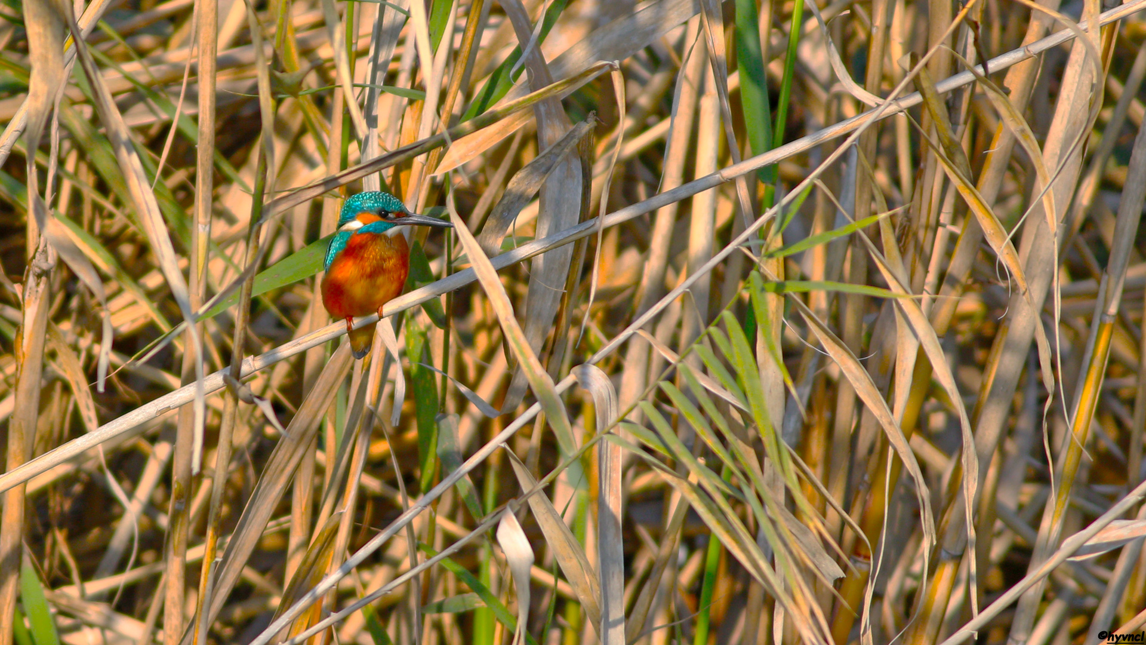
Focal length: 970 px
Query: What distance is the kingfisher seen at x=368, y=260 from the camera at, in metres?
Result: 0.662
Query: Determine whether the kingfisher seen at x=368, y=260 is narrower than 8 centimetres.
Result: Yep
